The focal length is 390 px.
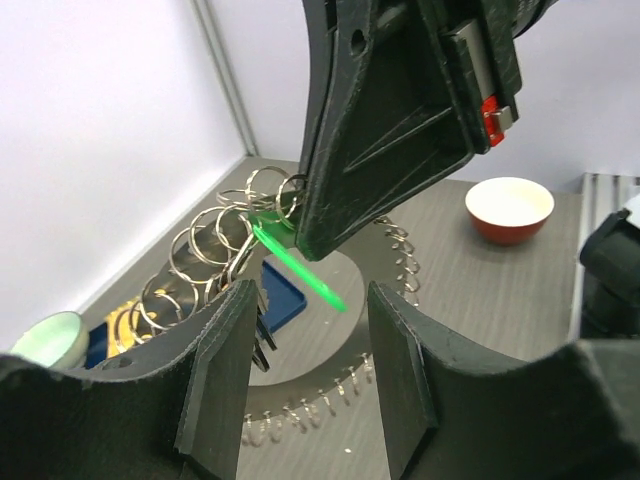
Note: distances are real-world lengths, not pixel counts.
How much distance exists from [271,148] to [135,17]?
1.277 ft

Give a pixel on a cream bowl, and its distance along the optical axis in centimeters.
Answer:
[510,209], 60.4 centimeters

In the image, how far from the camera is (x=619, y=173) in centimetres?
65.1

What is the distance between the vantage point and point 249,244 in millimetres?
152

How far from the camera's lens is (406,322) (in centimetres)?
10.0

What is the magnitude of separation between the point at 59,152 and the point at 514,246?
0.726m

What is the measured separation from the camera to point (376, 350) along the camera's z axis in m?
0.133

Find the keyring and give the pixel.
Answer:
(405, 258)

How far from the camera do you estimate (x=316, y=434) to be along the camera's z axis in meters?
0.439

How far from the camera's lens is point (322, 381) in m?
0.224

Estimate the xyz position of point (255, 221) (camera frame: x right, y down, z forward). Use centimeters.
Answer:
(-2.5, -0.8, 15.3)

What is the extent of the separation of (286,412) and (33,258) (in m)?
0.593

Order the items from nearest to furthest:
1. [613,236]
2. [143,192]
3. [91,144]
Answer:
[613,236], [91,144], [143,192]

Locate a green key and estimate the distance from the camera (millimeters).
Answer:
(291, 258), 154 millimeters

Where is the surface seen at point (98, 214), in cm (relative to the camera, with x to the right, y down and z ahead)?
(-39.7, -4.9, 69.6)

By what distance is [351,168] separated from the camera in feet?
0.498

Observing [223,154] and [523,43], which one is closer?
[523,43]

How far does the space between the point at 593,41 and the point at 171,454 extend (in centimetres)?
70.7

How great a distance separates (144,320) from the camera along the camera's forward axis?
0.151m

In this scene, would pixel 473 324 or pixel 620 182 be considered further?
pixel 620 182
